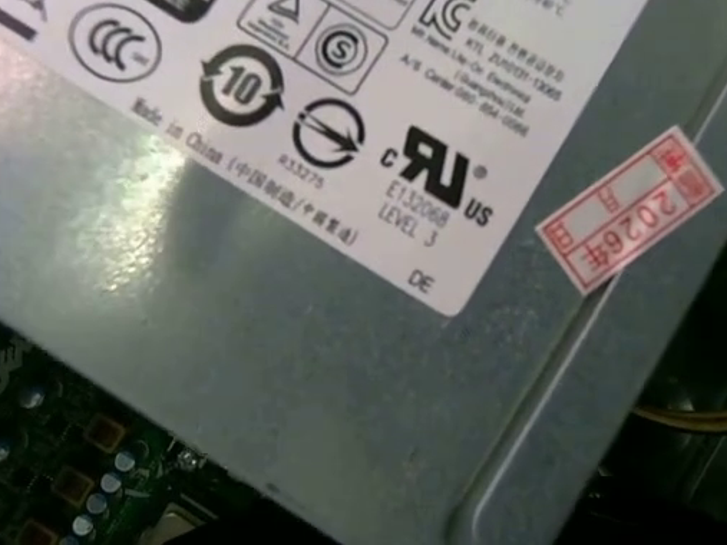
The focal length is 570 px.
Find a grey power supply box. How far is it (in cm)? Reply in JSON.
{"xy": [281, 103], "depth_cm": 4.7}
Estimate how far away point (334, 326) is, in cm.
4.6
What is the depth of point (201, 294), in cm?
4.6
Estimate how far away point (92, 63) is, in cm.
4.7
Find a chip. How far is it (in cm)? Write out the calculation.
Pixel: (103, 433)
Endpoints: (89, 423), (119, 442)
Apparent span = sqrt((119 - 89)**2 + (442 - 423)**2) = 36 px
Actual span ~ 1.1 cm
Depth = focal length * actual span / apparent span = 570 * 1.1 / 36 = 17.4 cm
